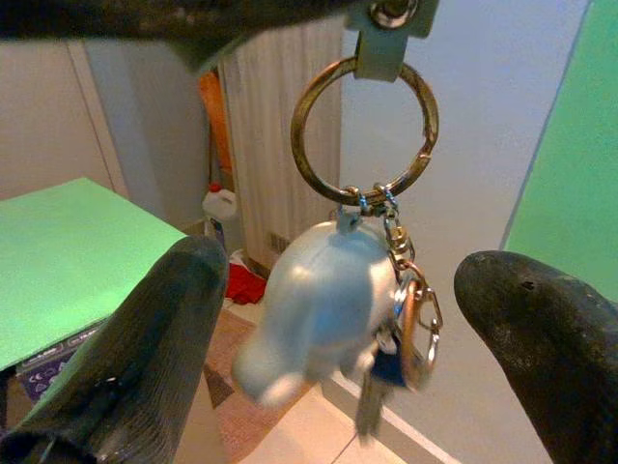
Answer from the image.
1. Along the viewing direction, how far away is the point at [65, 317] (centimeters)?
43 cm
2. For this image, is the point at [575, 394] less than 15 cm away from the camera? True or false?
True
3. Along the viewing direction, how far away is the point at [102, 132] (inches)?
42 in
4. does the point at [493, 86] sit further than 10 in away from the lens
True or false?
True
